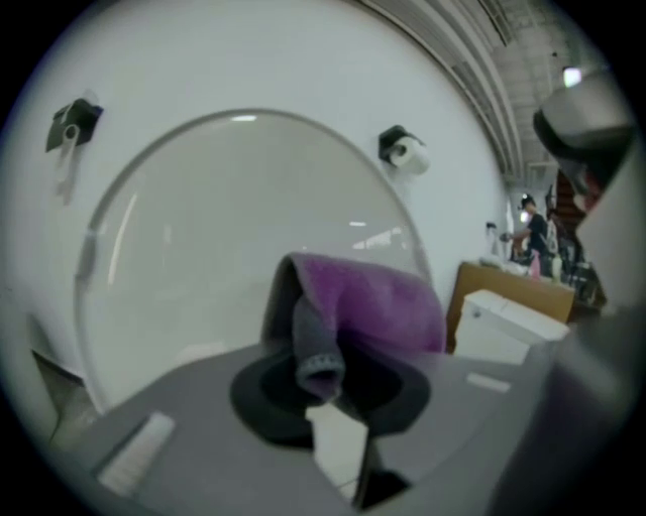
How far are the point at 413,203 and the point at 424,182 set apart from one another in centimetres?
14.4

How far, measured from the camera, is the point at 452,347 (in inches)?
31.70

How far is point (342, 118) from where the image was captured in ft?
1.218

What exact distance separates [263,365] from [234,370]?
1.3cm

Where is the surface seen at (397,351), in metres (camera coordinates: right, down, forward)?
(0.041, 0.052, 0.072)

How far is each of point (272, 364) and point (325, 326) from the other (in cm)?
3.4

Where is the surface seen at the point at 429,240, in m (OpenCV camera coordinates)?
(0.510, -0.086, 0.640)

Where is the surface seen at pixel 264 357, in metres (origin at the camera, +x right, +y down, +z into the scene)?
(-0.029, 0.049, 0.065)

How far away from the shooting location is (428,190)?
1.926 ft

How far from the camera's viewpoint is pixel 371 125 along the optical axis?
0.416m

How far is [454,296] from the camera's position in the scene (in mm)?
870

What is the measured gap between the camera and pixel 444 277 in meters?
0.782

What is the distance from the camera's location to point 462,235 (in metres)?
0.831

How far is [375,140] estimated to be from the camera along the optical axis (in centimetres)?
43.2

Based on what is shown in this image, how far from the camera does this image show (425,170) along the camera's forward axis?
404 millimetres

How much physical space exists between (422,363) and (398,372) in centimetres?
1.5
